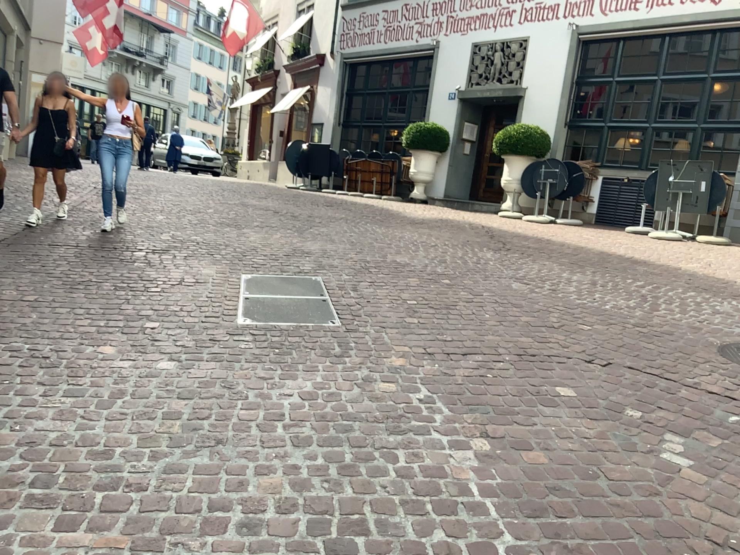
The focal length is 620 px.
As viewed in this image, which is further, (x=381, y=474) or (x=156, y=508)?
(x=381, y=474)

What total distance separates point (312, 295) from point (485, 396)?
1.90 m

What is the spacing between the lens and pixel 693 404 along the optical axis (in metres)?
3.17

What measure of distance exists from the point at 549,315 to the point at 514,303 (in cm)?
32

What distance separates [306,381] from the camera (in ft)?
10.0

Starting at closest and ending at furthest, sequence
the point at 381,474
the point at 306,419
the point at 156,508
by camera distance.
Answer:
the point at 156,508 → the point at 381,474 → the point at 306,419

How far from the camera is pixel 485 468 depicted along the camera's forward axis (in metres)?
2.41

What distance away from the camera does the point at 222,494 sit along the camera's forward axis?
2.09m

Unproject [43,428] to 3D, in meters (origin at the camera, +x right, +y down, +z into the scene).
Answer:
(-1.27, 0.59, 2.43)

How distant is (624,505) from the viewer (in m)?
2.22

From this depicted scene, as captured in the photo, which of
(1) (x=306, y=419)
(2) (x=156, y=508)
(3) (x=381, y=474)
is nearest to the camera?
(2) (x=156, y=508)

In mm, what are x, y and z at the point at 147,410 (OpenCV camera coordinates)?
(-926, 567, 2629)

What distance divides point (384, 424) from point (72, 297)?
8.25 feet

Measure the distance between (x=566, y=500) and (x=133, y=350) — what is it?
227 cm

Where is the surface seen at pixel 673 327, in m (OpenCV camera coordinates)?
(2.31, 0.36, 4.59)

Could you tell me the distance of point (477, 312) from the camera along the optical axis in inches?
179

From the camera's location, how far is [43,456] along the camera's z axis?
2.23 metres

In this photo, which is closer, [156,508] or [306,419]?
[156,508]

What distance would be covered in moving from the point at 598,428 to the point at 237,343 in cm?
194

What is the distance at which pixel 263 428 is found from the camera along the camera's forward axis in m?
2.56

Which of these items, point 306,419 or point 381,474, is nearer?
point 381,474

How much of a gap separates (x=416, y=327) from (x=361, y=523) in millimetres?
2189

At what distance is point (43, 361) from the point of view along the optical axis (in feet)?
9.98
